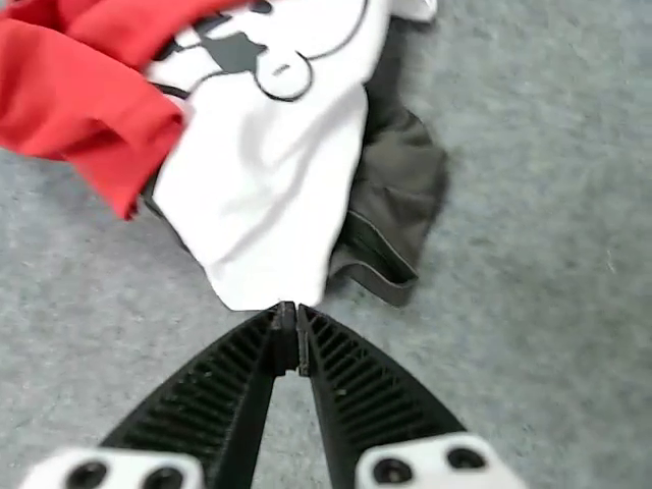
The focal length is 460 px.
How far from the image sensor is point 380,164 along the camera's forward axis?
276 millimetres

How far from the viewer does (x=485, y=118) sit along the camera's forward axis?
0.887ft

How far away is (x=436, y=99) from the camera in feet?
0.90

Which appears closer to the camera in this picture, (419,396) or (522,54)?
(419,396)

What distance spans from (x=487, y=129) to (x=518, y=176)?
32mm

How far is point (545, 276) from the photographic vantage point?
253 millimetres

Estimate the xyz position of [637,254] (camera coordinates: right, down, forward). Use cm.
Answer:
(17.1, 0.8, 24.7)

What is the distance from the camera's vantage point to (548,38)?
0.878 feet

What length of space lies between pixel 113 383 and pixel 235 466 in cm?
22.9

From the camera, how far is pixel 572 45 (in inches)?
10.42

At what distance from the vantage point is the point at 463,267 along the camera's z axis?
26.0cm

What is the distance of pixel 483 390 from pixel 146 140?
0.22 m

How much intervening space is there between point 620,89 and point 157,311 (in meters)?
0.30

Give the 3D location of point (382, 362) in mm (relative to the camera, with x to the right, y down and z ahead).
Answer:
(15, 27, 103)

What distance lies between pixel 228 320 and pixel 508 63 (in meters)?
0.22

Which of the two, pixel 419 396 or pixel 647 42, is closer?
pixel 419 396

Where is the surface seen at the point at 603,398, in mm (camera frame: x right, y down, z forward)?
(150, 83, 240)

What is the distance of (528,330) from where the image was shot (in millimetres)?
250

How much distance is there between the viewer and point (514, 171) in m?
0.27

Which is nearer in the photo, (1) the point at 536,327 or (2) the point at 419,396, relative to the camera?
(2) the point at 419,396

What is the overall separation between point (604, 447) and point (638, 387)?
3.5cm
